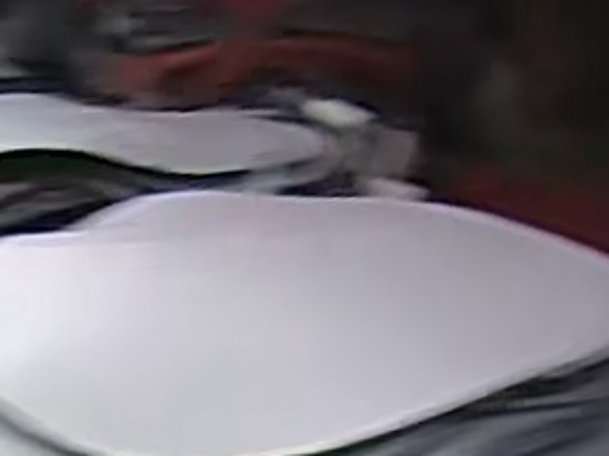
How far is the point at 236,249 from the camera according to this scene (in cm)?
198.4

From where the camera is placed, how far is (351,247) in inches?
76.67

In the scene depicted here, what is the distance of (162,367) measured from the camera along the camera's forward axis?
168.9 centimetres

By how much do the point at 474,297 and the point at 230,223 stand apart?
0.463m

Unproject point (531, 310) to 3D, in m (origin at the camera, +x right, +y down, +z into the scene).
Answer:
(0.281, 0.103, 1.728)

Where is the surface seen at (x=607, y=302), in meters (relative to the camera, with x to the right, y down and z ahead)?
(0.378, 0.093, 1.745)

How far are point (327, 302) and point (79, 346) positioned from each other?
32.2 cm

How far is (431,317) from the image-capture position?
5.734ft

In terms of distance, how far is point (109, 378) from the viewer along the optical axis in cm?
167.6

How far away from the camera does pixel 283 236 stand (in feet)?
6.640

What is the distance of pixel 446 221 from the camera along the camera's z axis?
2024mm

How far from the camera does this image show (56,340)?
1.763 meters

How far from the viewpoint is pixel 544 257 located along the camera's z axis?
187.8 centimetres

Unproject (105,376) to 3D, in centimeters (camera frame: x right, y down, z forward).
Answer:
(-24.2, 18.0, 167.7)
